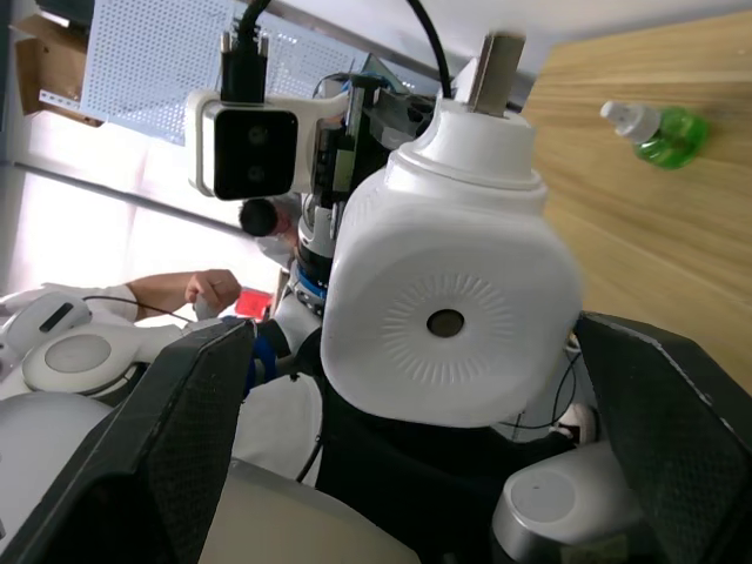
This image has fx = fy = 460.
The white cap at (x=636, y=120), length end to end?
44 mm
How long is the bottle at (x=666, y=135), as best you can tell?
72 mm
